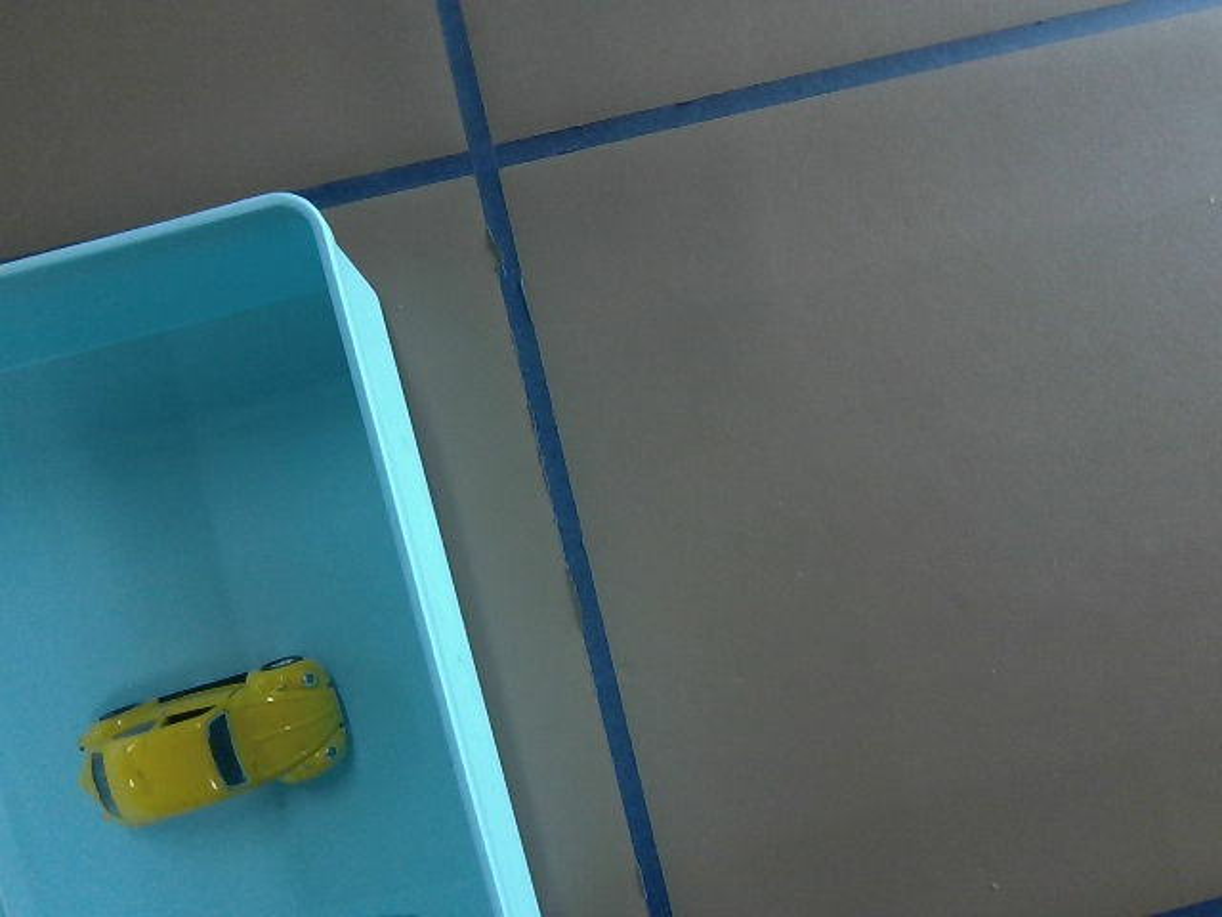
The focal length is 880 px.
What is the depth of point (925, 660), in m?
0.393
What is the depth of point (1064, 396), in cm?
39.2
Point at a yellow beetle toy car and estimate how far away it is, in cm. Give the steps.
Position in the image: (188, 749)
Edge pixels: (194, 689), (227, 797)
Span in the image = sqrt((227 - 194)**2 + (797 - 689)**2) = 113 px
Physical span ~ 4.8 cm
Distance = focal length * physical span / span in the image = 880 * 4.8 / 113 = 37.4 cm
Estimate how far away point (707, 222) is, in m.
0.385
